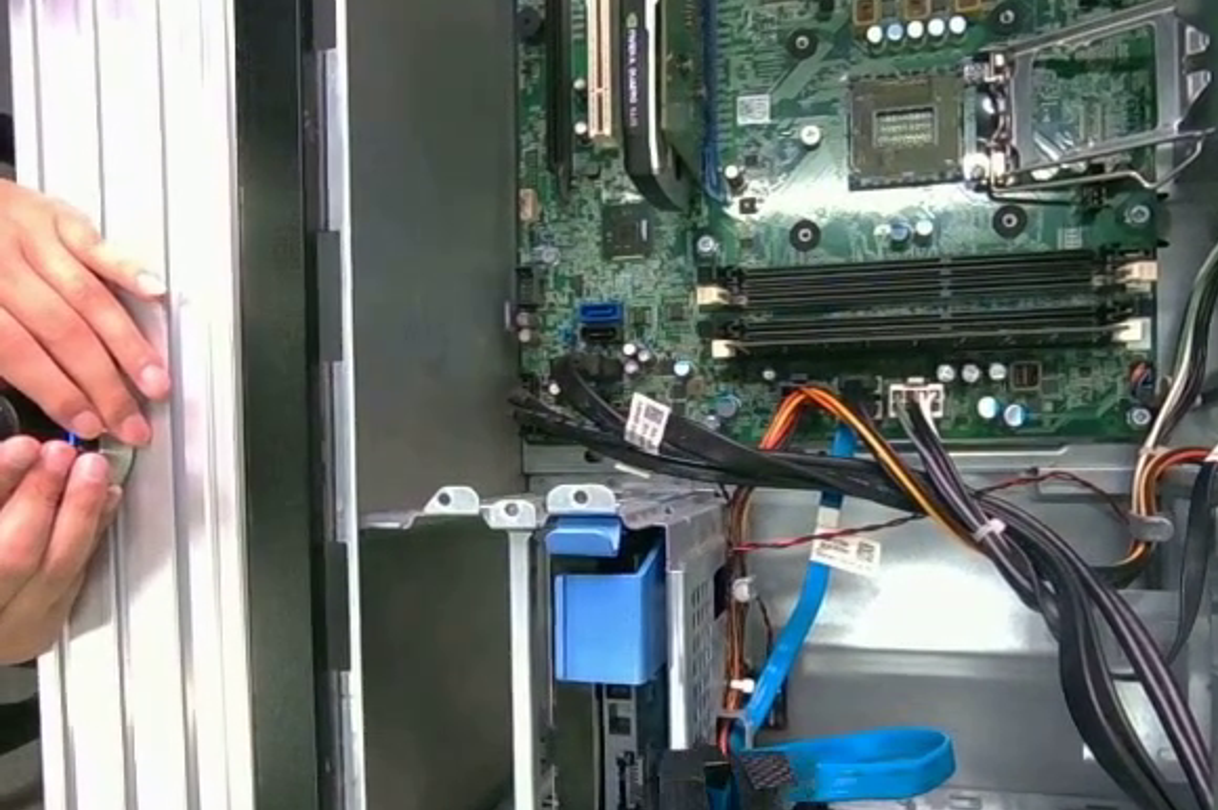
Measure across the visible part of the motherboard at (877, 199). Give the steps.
Physical size ≈ 24.5 cm
Opposite edges: (519, 199), (1158, 199)
Apparent size = 1158 − 519 = 639 px
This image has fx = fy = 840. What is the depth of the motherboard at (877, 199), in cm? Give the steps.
Distance = focal length × physical size / apparent size = 840 × 24.5 / 639 = 32.2 cm
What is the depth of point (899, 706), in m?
0.340
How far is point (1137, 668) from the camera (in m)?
0.227
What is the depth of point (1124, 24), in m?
0.286
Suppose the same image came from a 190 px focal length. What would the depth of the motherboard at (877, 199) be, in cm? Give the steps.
Distance = focal length × physical size / apparent size = 190 × 24.5 / 639 = 7.3 cm
